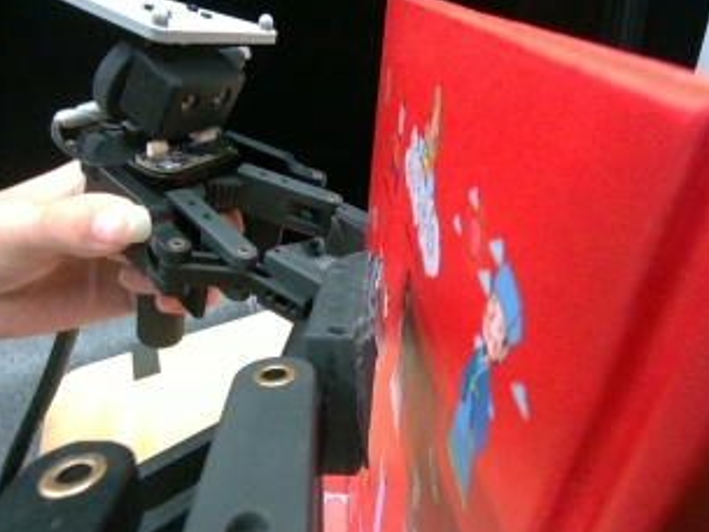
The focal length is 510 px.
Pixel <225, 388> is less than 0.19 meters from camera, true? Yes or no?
no
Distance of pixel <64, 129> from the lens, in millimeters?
219 millimeters
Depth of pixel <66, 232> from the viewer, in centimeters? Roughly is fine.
20 centimeters
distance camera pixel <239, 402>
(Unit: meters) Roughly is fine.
0.07 meters
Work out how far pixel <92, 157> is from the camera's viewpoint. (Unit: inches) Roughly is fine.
8 inches
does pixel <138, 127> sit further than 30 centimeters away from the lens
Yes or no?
no
